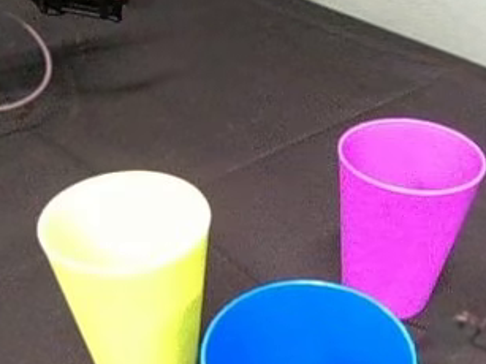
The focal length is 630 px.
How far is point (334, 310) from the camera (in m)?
0.212
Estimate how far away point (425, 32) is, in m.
0.888
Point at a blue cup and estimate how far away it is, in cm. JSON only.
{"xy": [309, 363], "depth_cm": 22.8}
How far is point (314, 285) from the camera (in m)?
0.209
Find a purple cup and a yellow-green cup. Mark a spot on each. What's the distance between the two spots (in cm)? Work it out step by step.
Purple cup: pixel (412, 173), depth ≈ 30.8 cm
Yellow-green cup: pixel (122, 236), depth ≈ 26.2 cm
Gap across the image ≈ 13.7 cm
Depth gap = 30.8 - 26.2 = 4.6 cm
Straight-line distance = √(gap across the image² + depth gap²) = √(13.7² + 4.6²) = 14.5 cm
